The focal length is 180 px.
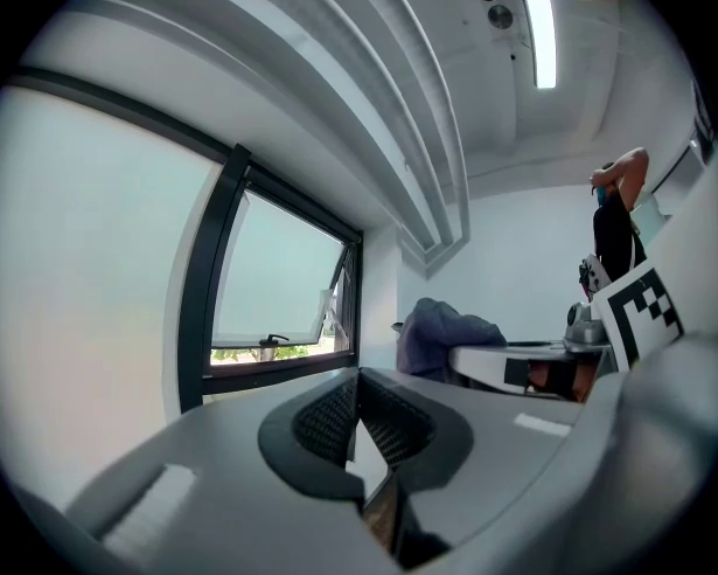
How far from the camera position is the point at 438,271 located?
1896 mm

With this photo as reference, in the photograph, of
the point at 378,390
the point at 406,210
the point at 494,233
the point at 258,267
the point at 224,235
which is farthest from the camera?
the point at 494,233

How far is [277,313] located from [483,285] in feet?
6.156

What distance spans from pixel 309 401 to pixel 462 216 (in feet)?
5.647

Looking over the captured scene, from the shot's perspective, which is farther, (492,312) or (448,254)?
(448,254)

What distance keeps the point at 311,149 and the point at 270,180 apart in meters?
0.223

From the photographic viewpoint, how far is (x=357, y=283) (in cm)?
118.9

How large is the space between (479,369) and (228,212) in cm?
77.6

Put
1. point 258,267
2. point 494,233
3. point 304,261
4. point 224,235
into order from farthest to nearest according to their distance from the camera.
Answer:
point 494,233 > point 304,261 > point 258,267 > point 224,235

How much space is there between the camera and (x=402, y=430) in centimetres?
6.9

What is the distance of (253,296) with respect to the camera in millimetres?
854

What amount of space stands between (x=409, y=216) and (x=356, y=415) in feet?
4.772

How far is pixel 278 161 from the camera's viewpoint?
637 millimetres

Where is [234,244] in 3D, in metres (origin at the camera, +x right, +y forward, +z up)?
(-0.585, 0.715, 0.198)

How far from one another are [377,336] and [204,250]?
3.135ft

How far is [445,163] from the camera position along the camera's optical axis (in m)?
1.947

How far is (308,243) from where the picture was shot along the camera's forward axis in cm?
105.0

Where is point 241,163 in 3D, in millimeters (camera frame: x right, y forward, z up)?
(-465, 529, 488)

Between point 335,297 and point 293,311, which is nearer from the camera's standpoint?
point 293,311

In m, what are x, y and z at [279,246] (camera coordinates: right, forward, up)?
(-0.435, 0.905, 0.226)

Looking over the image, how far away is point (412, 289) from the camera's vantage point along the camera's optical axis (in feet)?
5.568

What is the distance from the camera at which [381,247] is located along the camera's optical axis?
1.163 meters

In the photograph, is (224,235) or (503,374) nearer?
(503,374)
